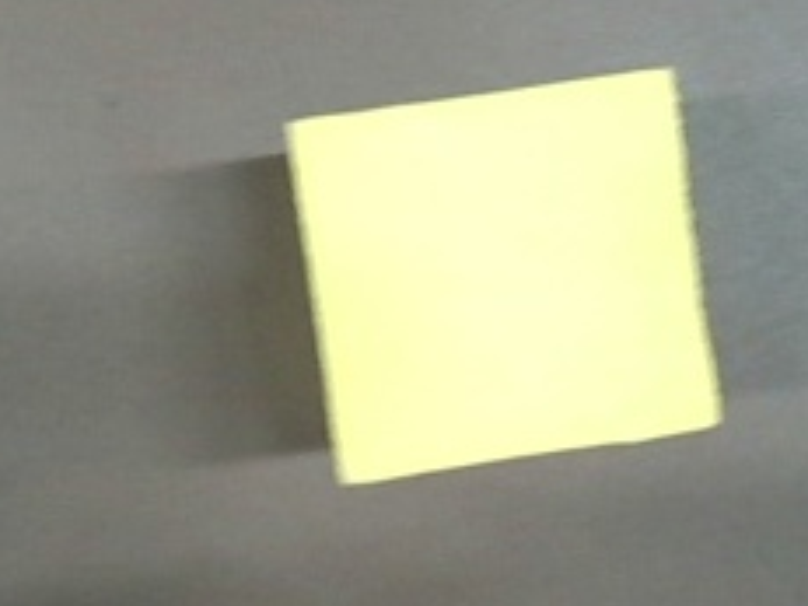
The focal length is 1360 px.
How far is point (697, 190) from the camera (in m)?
0.28
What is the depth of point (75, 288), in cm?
28.2
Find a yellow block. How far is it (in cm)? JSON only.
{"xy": [501, 246], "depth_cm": 22.1}
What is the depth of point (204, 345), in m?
0.28
